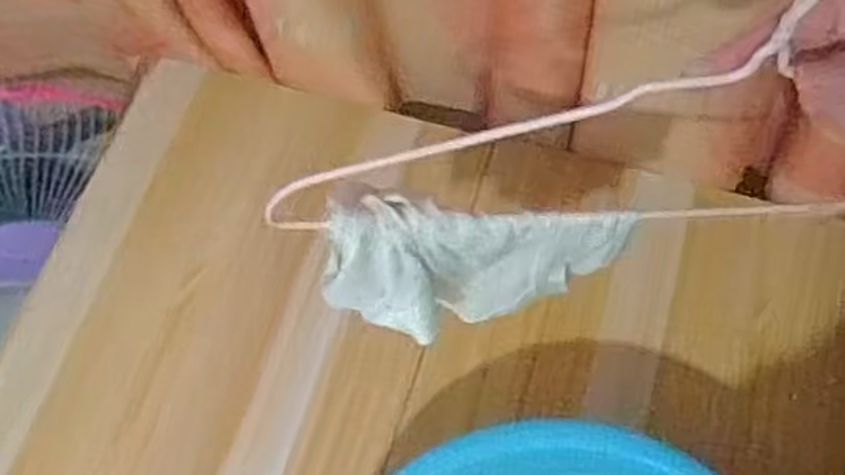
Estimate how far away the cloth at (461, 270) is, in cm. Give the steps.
Opposite edges: (322, 230), (624, 252)
Physical size ≈ 17.2 cm
Apparent size = √((624 - 322)² + (252 - 230)²) = 303 px
Focal length ≈ 870 px
Depth = focal length × physical size / apparent size = 870 × 17.2 / 303 = 49.4 cm
